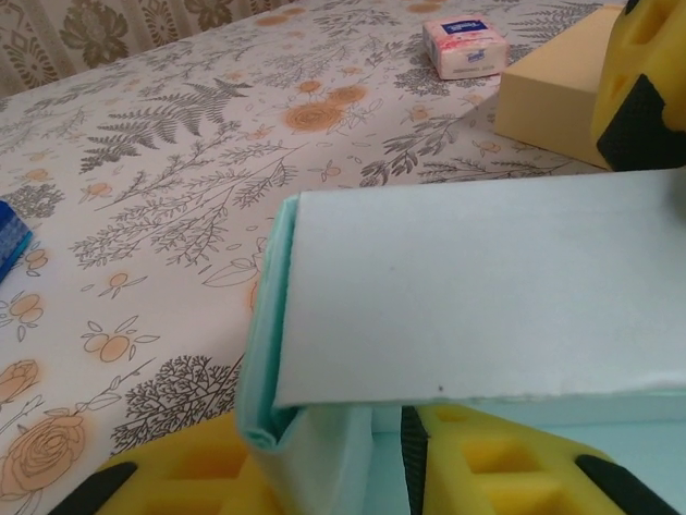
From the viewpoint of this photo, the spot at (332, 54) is 41 cm away.
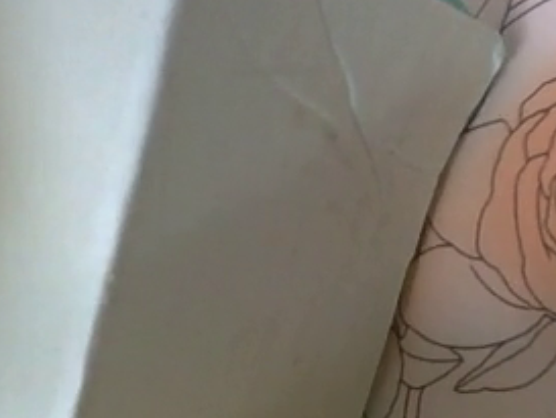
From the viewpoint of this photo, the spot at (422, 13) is 7 cm away.
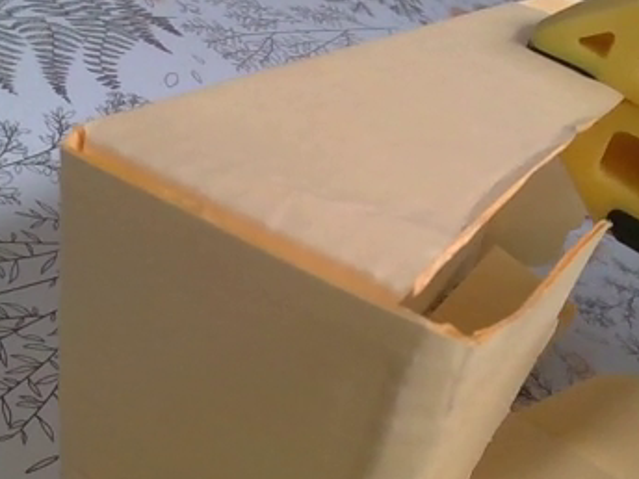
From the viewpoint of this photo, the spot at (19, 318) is 17 cm away.
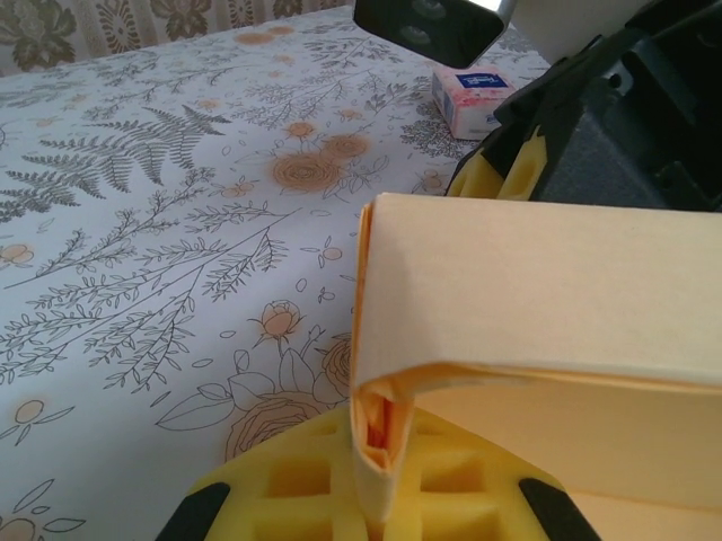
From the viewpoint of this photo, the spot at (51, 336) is 17 cm away.
